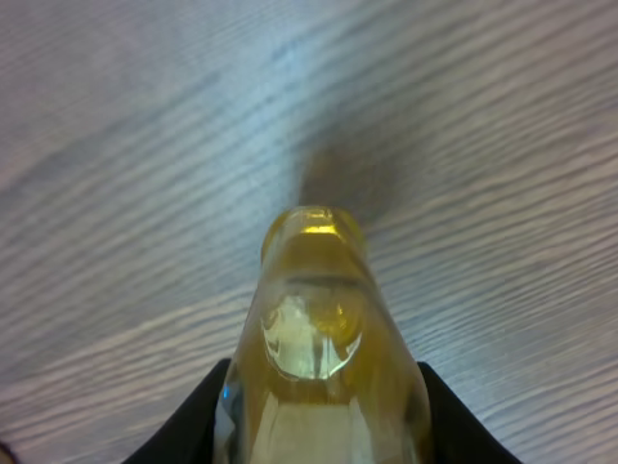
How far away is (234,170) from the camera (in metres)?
0.256

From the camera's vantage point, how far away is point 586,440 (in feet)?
0.992

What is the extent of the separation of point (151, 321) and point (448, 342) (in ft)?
0.662

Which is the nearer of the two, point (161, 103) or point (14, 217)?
point (161, 103)

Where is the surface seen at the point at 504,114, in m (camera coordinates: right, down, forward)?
(0.117, -0.071, 0.242)

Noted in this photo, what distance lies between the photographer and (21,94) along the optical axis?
0.810ft

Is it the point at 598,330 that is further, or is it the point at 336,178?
the point at 598,330

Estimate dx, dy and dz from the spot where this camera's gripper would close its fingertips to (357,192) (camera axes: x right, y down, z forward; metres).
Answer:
(0.024, -0.059, 0.163)

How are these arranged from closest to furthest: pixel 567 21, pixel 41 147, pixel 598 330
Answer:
1. pixel 567 21
2. pixel 41 147
3. pixel 598 330

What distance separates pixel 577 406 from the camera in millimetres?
295

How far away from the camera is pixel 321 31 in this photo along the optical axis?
0.765 feet

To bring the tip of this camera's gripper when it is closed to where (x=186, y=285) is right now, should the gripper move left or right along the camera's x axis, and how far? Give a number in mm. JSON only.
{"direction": "left", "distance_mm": 85}

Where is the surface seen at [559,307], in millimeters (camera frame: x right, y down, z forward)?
(172, 52, 274)

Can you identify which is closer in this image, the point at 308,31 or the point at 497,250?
the point at 308,31

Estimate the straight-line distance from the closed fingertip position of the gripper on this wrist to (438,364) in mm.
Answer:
219

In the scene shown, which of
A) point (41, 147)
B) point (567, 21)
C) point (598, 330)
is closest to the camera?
point (567, 21)

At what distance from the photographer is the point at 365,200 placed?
0.258 meters

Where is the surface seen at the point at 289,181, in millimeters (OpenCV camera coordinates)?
(-12, -31, 256)

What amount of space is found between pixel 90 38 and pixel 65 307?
16.8cm

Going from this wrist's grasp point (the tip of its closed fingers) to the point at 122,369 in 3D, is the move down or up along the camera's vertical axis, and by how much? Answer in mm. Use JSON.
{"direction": "down", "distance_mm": 60}

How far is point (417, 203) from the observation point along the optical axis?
25.8cm

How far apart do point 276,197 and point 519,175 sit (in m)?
0.152

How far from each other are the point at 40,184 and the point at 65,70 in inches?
2.74

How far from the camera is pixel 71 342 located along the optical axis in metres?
0.289

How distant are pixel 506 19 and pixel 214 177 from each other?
0.632 ft

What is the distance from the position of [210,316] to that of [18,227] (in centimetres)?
12.9

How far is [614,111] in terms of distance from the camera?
0.787 ft
